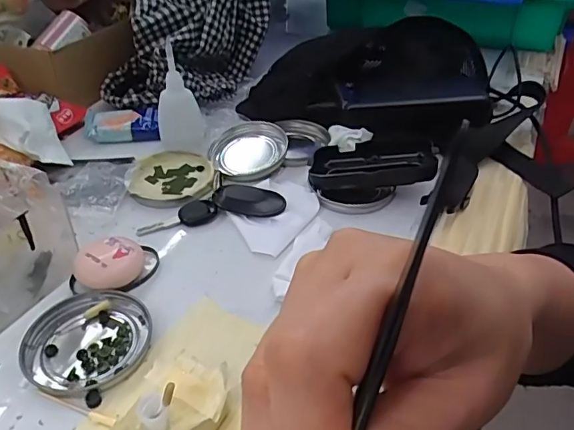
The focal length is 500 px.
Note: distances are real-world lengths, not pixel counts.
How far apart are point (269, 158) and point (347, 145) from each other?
0.079m

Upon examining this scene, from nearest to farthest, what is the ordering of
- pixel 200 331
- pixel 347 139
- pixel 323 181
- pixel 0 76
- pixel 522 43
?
pixel 200 331, pixel 323 181, pixel 347 139, pixel 0 76, pixel 522 43

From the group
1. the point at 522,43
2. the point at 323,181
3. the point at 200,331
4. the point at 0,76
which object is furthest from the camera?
the point at 522,43

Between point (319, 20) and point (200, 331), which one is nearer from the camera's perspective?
point (200, 331)

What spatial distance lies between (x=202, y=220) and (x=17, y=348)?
16.6 cm

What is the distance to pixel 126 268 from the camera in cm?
36.3

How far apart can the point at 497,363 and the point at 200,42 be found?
51.6cm

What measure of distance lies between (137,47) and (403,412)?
21.70 inches

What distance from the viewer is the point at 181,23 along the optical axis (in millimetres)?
570

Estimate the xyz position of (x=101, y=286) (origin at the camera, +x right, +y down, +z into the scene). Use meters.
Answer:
(-0.132, 0.051, 0.357)

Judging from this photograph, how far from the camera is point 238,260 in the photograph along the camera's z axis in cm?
39.0

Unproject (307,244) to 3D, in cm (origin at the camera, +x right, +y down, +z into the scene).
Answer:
(1.6, 2.3, 39.1)

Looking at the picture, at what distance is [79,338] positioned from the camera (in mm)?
335

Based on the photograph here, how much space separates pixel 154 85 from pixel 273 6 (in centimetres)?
51.6

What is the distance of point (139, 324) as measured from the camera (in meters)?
0.341

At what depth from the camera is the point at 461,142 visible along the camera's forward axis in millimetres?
489

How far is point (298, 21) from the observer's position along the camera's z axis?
1.015m

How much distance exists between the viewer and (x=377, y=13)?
736mm

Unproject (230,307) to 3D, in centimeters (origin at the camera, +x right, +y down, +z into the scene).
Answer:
(-4.0, 6.6, 35.6)

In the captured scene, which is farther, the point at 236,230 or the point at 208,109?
the point at 208,109

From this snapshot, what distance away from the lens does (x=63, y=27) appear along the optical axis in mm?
568

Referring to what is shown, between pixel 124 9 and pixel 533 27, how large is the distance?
55.4 centimetres

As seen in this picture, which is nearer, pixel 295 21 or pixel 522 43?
pixel 522 43
